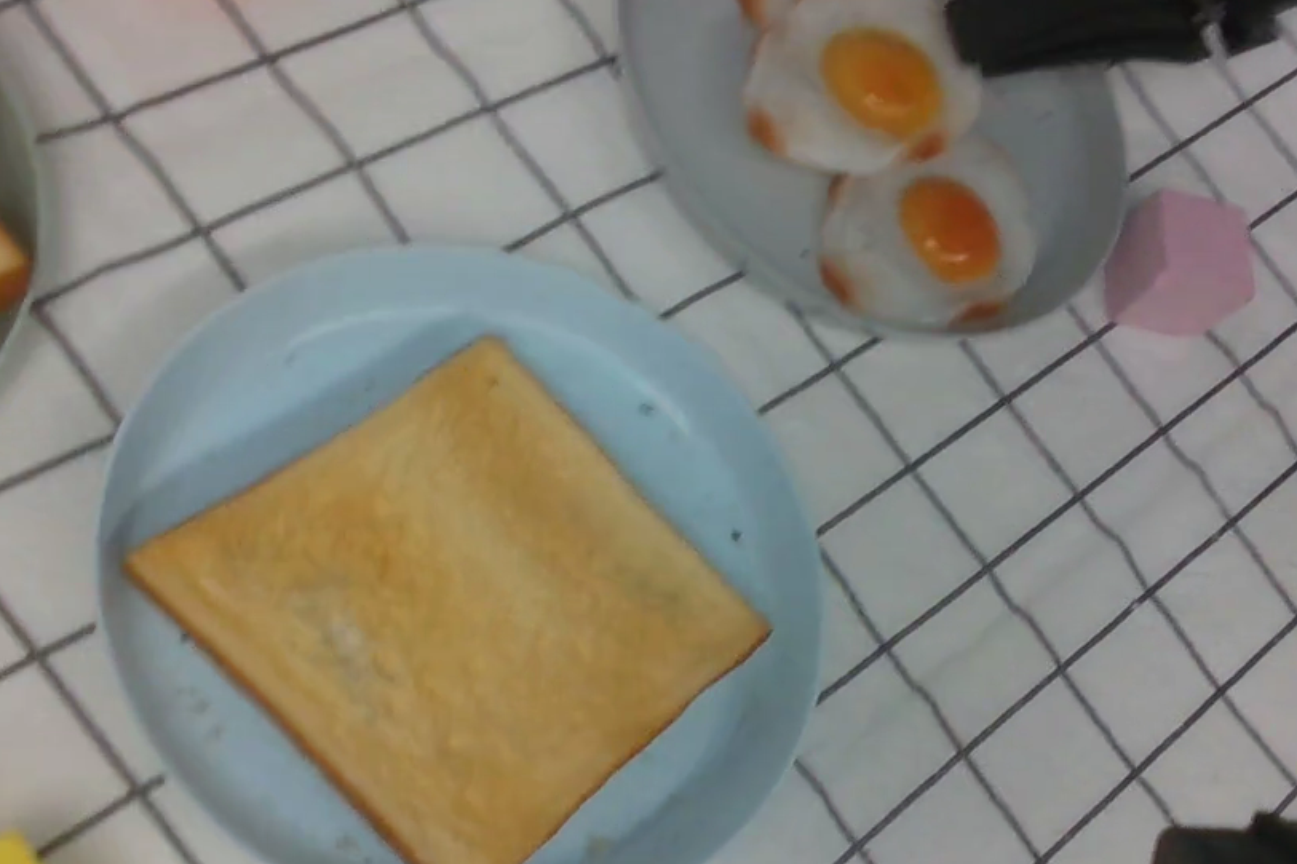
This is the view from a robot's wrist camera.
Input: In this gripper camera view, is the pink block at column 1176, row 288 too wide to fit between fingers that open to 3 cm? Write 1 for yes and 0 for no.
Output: 1
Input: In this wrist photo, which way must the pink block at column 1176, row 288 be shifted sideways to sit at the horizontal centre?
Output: left
